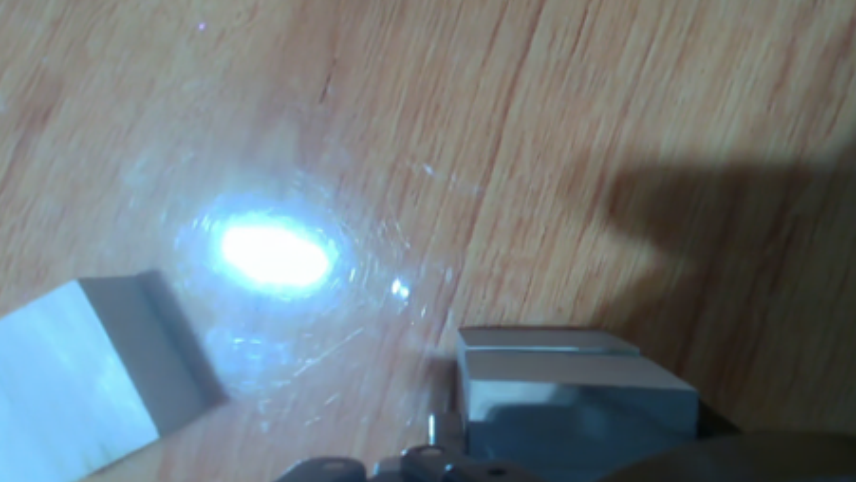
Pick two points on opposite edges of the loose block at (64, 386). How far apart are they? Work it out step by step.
Actual span: about 4.9 cm
Endpoints: (22, 307), (107, 464)
Span in pixels = sqrt((107 - 22)^2 + (464 - 307)^2) = 179 px
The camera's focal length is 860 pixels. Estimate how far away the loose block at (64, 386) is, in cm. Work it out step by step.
Depth = focal length * actual span / span in pixels = 860 * 4.9 / 179 = 23.5 cm
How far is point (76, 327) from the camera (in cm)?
23.9
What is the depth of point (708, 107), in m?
0.287
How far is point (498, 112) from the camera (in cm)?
28.7
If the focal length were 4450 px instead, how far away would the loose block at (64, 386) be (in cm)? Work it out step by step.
Depth = focal length * actual span / span in pixels = 4450 * 4.9 / 179 = 121.8 cm
